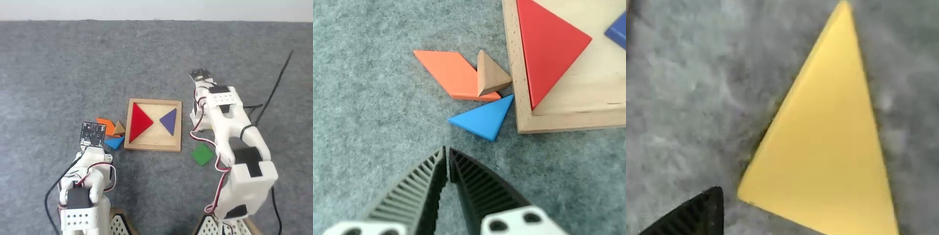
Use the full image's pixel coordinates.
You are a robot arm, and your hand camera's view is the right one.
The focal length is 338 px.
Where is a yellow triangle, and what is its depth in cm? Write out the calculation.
Location: (827, 144)
Opposite edges: (751, 158), (877, 131)
Apparent size = √((877 - 751)² + (158 - 131)²) = 129 px
True size ≈ 4.3 cm
Depth = focal length × true size / apparent size = 338 × 4.3 / 129 = 11.3 cm
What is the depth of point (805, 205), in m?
0.12
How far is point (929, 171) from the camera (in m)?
0.12
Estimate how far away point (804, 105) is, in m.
0.11
